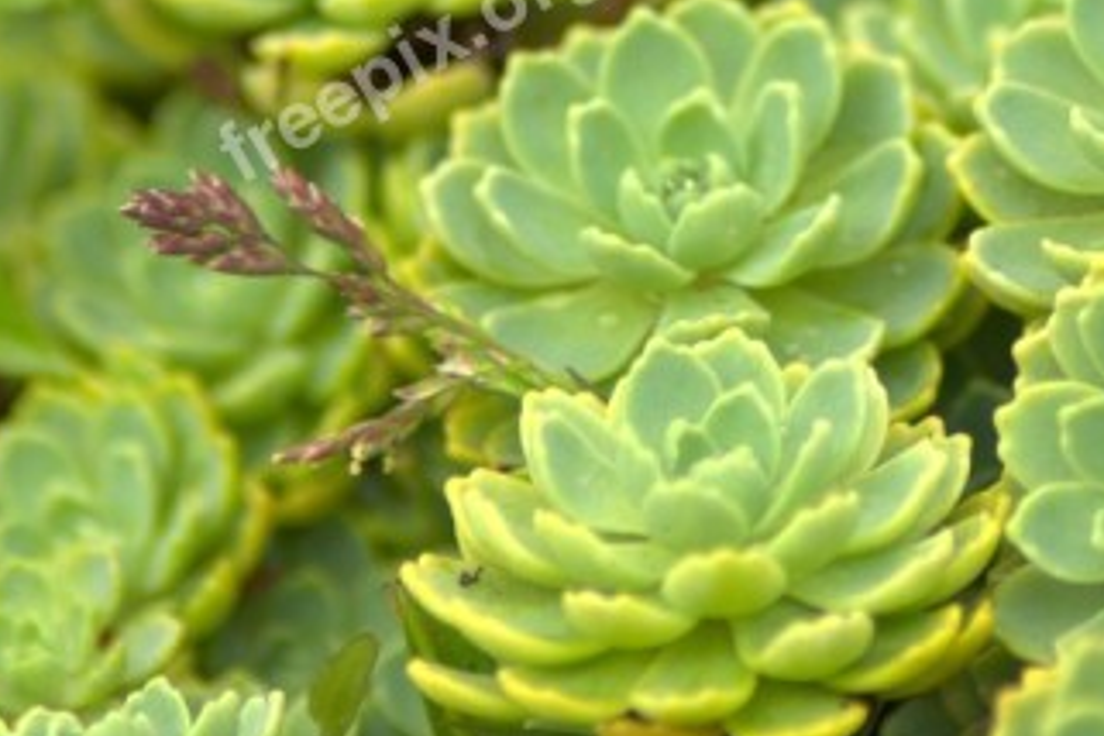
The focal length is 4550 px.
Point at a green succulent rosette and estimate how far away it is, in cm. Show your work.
Location: (710, 558)
Opposite edges: (414, 600), (999, 517)
Size in the image = √((999 - 414)² + (600 - 517)²) = 591 px
Physical size ≈ 5.9 cm
Depth = focal length × physical size / size in the image = 4550 × 5.9 / 591 = 45.4 cm
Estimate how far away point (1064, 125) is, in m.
0.49
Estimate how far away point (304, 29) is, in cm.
53.5
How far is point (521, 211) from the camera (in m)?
0.50
